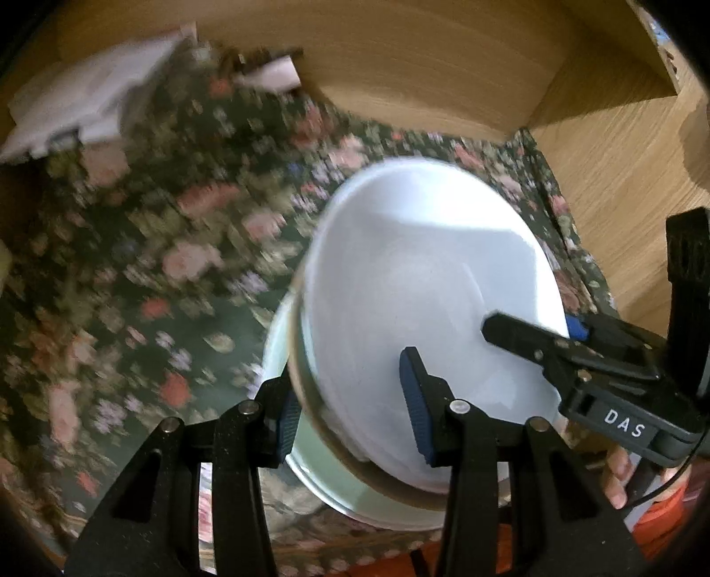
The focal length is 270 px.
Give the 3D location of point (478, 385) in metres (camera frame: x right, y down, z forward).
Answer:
(0.066, 0.053, 0.129)

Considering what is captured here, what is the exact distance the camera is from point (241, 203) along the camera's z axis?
8.36 inches

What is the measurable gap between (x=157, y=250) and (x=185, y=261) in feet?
0.106

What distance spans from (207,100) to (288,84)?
92mm

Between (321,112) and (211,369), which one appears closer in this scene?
(211,369)

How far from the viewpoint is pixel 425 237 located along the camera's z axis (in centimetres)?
14.3

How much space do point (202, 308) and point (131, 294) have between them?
0.066m

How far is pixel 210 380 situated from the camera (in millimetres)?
137

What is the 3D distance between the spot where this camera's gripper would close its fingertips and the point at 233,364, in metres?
0.074

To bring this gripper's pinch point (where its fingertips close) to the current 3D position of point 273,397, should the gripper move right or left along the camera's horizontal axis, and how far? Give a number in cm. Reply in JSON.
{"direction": "left", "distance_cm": 2.6}

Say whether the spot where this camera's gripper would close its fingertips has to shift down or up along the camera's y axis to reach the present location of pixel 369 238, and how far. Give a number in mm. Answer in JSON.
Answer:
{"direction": "up", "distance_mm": 57}

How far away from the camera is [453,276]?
14.9cm

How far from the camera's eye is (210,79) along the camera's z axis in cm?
15.9

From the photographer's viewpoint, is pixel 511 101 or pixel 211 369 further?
pixel 511 101

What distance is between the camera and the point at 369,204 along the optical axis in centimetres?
11.8

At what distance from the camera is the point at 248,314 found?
16.3 cm

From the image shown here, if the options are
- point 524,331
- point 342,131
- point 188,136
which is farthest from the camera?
point 342,131

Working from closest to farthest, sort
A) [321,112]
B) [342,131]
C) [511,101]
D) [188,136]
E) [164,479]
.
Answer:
1. [164,479]
2. [188,136]
3. [321,112]
4. [342,131]
5. [511,101]

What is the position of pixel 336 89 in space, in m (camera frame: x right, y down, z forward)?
(-0.026, -0.270, 0.303)

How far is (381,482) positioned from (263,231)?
186 mm

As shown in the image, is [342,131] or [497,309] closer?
[497,309]

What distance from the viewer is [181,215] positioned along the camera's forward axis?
195mm

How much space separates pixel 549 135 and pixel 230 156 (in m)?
0.502

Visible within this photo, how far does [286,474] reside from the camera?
0.392 feet

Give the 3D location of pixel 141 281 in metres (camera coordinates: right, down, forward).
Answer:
(-0.160, -0.004, 0.158)

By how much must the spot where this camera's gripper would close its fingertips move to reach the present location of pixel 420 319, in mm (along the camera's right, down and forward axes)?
(33, -18, 5)

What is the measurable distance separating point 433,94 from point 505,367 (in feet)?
1.295
